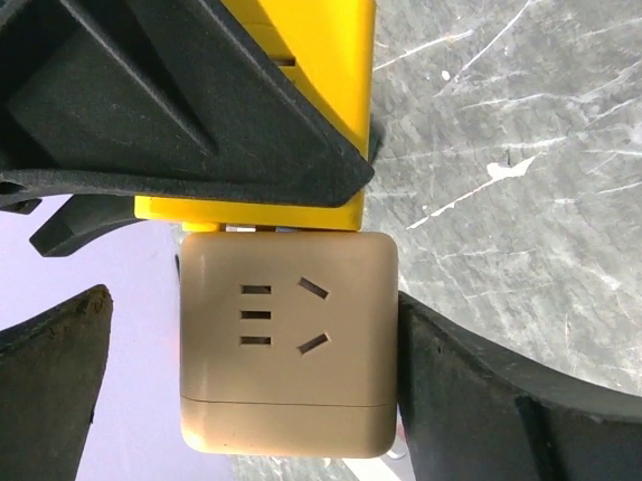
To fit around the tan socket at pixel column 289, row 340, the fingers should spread 5.4 cm.
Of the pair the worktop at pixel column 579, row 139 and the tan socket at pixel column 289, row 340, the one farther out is the worktop.
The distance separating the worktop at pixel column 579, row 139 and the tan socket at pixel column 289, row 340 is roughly 24.6 cm.
